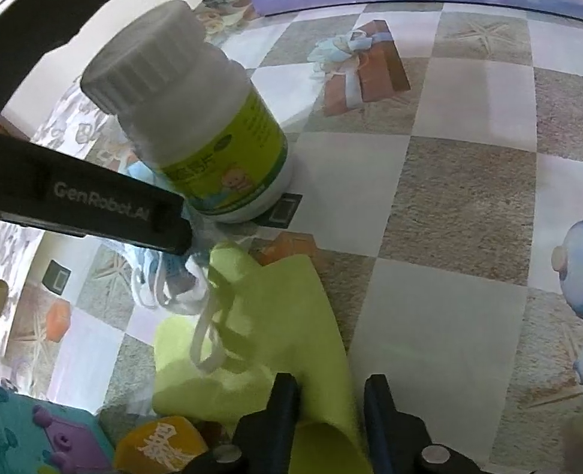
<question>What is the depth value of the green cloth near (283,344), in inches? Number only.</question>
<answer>5.1</answer>
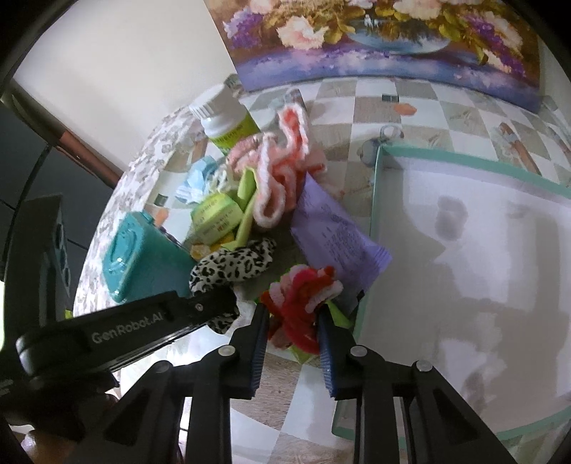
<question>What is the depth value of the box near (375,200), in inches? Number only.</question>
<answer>6.1</answer>
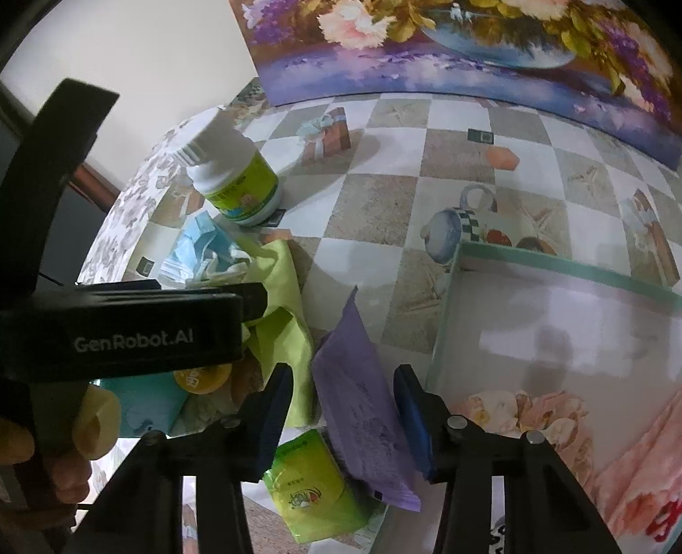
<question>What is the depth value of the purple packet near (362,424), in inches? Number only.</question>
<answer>4.1</answer>
